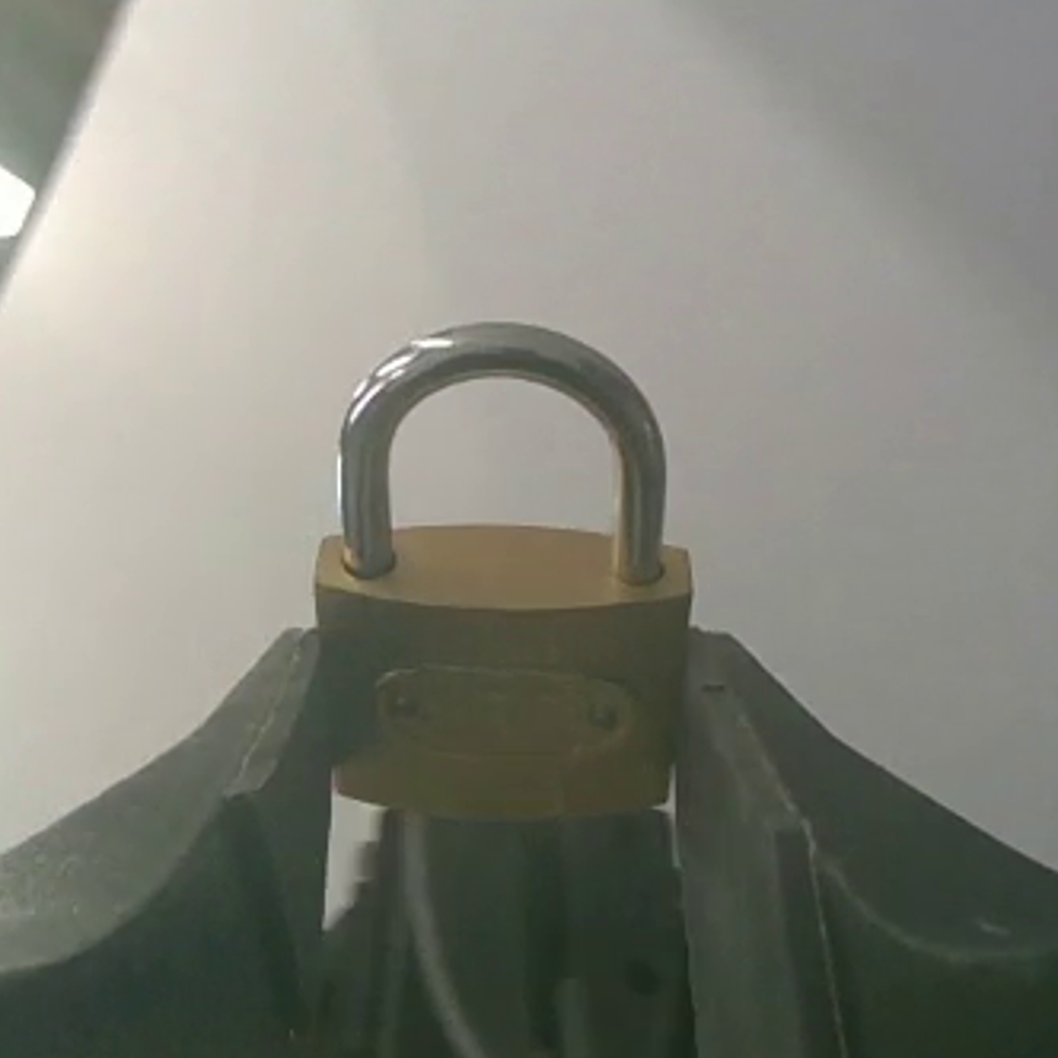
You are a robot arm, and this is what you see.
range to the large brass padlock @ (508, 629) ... 5 in.
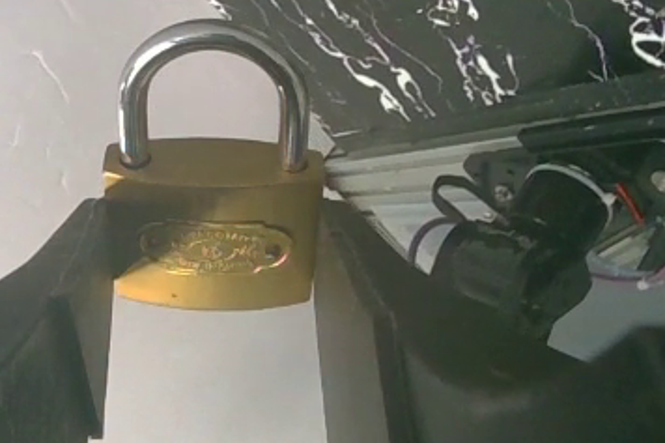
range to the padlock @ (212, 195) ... 5 in.
